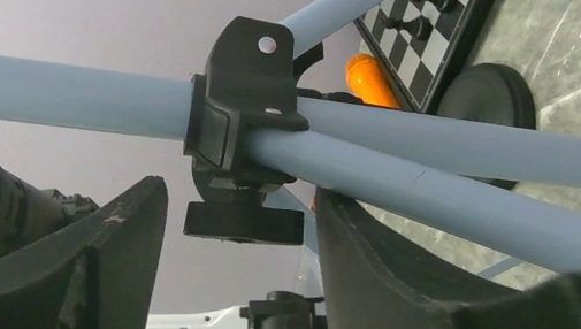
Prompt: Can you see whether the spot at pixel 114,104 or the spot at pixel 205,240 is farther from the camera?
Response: The spot at pixel 205,240 is farther.

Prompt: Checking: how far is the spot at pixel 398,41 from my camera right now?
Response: The camera is 0.553 m from the spot at pixel 398,41.

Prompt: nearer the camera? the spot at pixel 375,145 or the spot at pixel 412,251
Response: It's the spot at pixel 412,251.

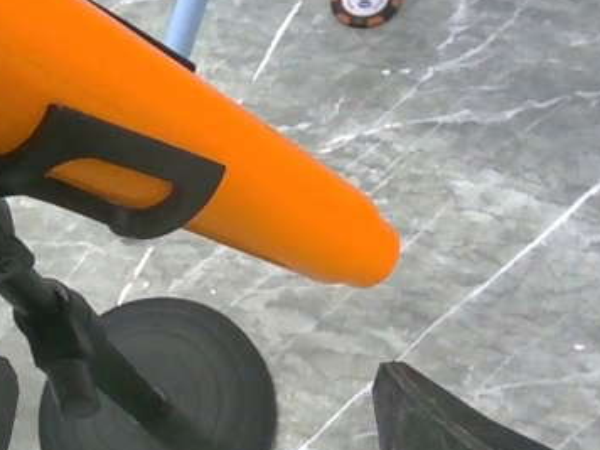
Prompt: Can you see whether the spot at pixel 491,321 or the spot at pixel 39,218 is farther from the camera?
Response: The spot at pixel 39,218 is farther.

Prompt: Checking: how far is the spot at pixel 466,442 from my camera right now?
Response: The camera is 0.098 m from the spot at pixel 466,442.

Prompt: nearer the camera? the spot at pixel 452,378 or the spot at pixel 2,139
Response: It's the spot at pixel 2,139.

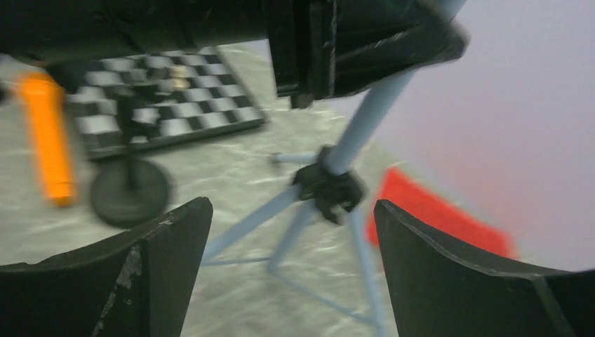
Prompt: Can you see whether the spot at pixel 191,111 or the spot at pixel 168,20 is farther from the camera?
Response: The spot at pixel 191,111 is farther.

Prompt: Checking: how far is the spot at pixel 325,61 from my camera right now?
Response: The camera is 0.129 m from the spot at pixel 325,61.

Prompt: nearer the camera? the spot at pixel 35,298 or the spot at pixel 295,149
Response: It's the spot at pixel 35,298.

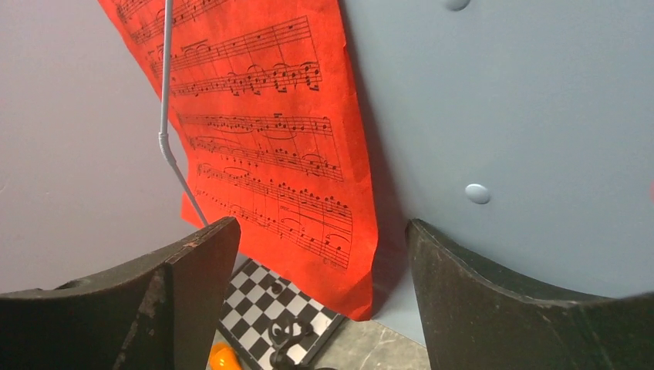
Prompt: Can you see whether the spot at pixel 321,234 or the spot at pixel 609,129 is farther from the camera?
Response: The spot at pixel 321,234 is farther.

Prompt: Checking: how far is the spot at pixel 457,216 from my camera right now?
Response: The camera is 0.121 m from the spot at pixel 457,216.

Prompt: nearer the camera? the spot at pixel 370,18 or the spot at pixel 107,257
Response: It's the spot at pixel 370,18.

